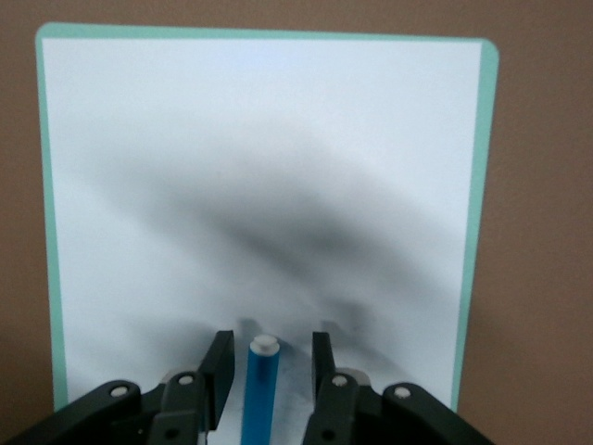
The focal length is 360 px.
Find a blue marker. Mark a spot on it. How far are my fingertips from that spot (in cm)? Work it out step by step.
Where the fingertips would meet: at (275, 354), depth ≈ 16.4 cm
Blue marker: at (264, 348), depth ≈ 18.1 cm
Forward = object depth − fingertip depth = 18.1 − 16.4 = 1.7 cm
Right of the fingertips ≈ -0.6 cm
Down from the fingertips ≈ 0.3 cm
Distance = √(forward² + right² + down²) = √(1.7² + (-0.6)² + 0.3²) = 1.8 cm
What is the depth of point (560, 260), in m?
0.181
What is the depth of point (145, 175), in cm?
18.2
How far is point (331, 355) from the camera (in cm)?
13.8
